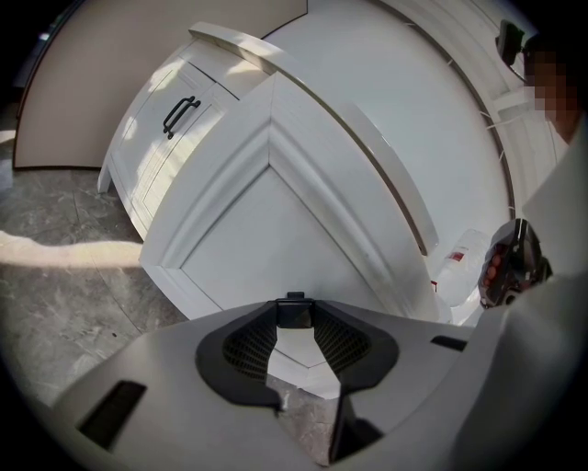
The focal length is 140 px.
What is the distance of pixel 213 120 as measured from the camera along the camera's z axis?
0.821 feet

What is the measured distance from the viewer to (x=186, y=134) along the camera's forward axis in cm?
25.6

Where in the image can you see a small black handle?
[294, 309]

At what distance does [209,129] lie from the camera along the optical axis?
0.256 meters

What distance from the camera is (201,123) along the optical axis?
0.252 meters
